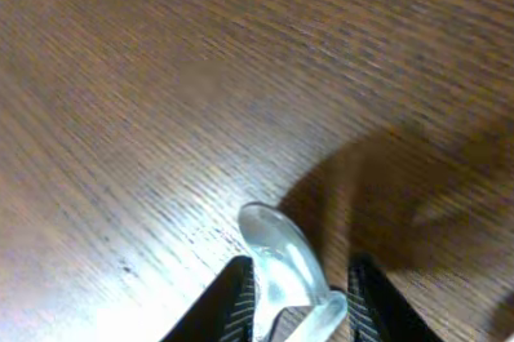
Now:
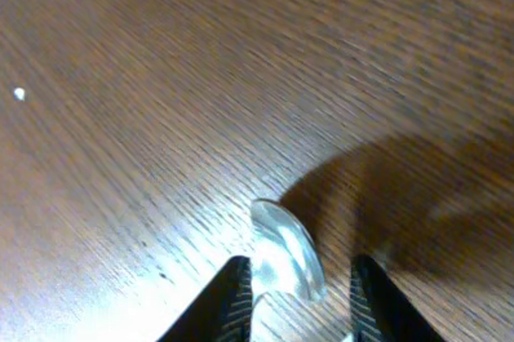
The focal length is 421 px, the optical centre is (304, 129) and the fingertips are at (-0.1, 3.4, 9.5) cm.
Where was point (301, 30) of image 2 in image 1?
[252, 17]
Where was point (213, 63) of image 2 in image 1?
[169, 54]
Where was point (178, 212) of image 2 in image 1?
[141, 205]
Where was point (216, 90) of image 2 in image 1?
[172, 81]
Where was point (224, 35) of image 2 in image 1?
[177, 25]
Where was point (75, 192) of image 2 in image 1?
[35, 191]
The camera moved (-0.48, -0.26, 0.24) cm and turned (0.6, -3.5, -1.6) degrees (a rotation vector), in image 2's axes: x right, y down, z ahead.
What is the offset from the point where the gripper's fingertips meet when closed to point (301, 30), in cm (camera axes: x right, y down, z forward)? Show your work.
Same point in image 1: (252, 17)
Lens distortion: small
With the camera's turn undone = (252, 17) rotated by (-0.6, 3.5, 1.6) degrees = (281, 21)
Parallax in x = 281 - 301 = -20 px
Pixels from centre = 281 - 304 = -23 px
Depth = (focal length * move right - pixels from centre * move ahead) / parallax = (421 * (-0.48) - (-23) * 0.24) / (-20) = (-202.08 - (-5.52)) / (-20) = -196.56 / (-20) = 9.8 cm
Right of the camera = (x - centre x) * depth / focal length = (301 - 304) * 9.8 / 421 = -0.1 cm
Down from the camera = (y - centre y) * depth / focal length = (30 - 129) * 9.8 / 421 = -2.3 cm
Offset = (right, down, depth) - fingertips = (-0.1, -2.3, 9.8) - (-0.1, 3.4, 9.5) = (0.0, -5.7, 0.3) cm
Would the fingertips close on that exact spot? no
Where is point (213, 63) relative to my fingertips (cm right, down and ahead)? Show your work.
Same point in image 1: (169, 54)
Lens distortion: small
With the camera's turn undone = (169, 54) rotated by (-0.6, 3.5, 1.6) degrees = (199, 56)
Parallax in x = 199 - 213 = -14 px
Pixels from centre = 199 - 304 = -105 px
Depth = (focal length * move right - pixels from centre * move ahead) / parallax = (421 * (-0.48) - (-105) * 0.24) / (-14) = (-202.08 - (-25.2)) / (-14) = -176.88 / (-14) = 12.6 cm
Right of the camera = (x - centre x) * depth / focal length = (213 - 304) * 12.6 / 421 = -2.7 cm
Down from the camera = (y - centre y) * depth / focal length = (63 - 129) * 12.6 / 421 = -2.0 cm
Offset = (right, down, depth) - fingertips = (-2.7, -2.0, 12.6) - (-0.1, 3.4, 9.5) = (-2.6, -5.4, 3.1) cm
Would the fingertips close on that exact spot? no
